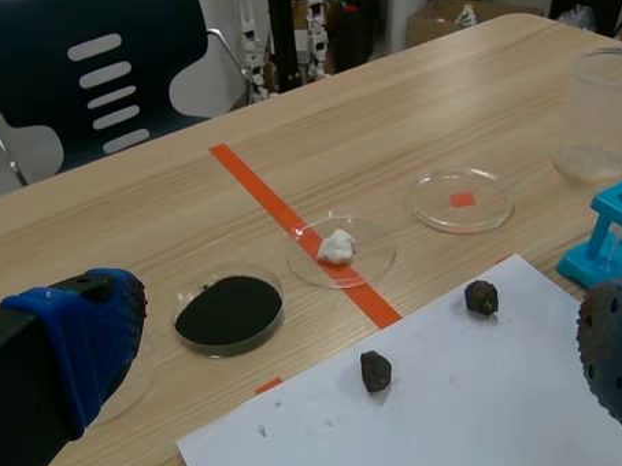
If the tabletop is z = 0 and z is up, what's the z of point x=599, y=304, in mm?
About 226 mm
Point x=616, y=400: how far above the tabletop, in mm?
About 218 mm
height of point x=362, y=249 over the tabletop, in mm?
About 0 mm
